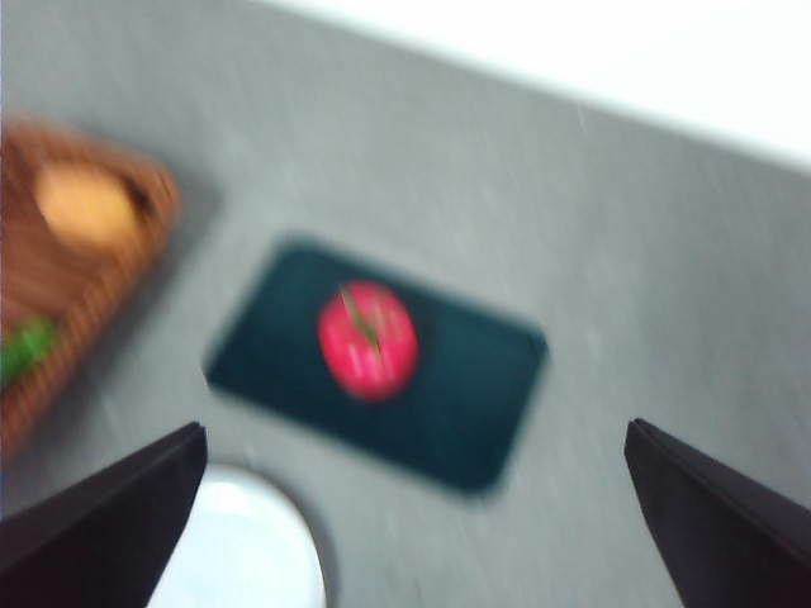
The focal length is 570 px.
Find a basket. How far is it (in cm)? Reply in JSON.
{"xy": [76, 266], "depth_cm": 50.9}
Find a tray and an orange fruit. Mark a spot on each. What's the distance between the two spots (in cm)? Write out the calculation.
Tray: at (469, 412), depth ≈ 48.1 cm
Orange fruit: at (86, 205), depth ≈ 46.1 cm
Gap across the image ≈ 35.3 cm
Depth gap = 48.1 − 46.1 = 2.0 cm
Distance = √(gap across the image² + depth gap²) = √(35.3² + 2.0²) = 35.4 cm
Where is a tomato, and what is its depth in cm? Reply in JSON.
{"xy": [368, 340], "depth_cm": 43.2}
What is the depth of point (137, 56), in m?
0.611
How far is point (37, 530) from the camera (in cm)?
8.0
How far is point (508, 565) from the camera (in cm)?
44.2
